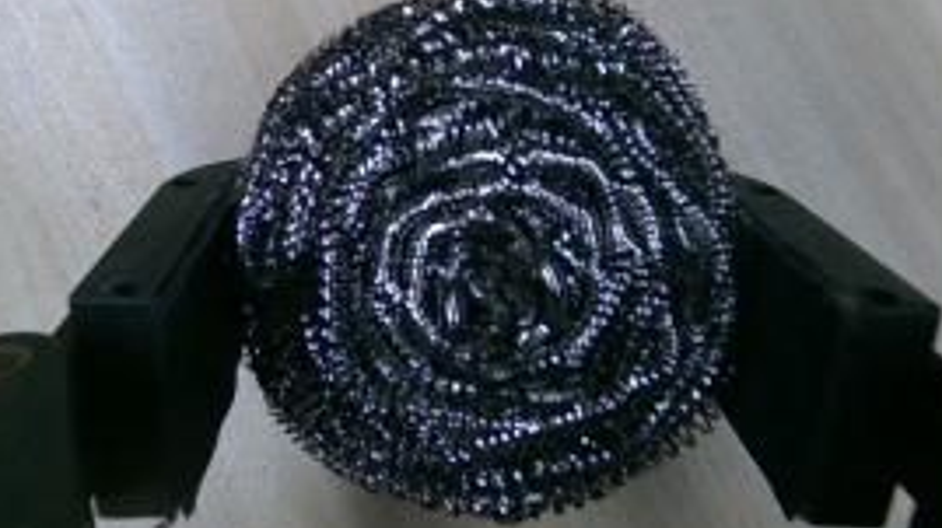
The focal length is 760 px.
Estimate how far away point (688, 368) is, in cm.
7.4
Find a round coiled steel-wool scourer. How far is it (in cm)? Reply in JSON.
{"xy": [488, 211], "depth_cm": 7.2}
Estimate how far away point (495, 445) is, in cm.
7.4
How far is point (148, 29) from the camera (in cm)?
11.6
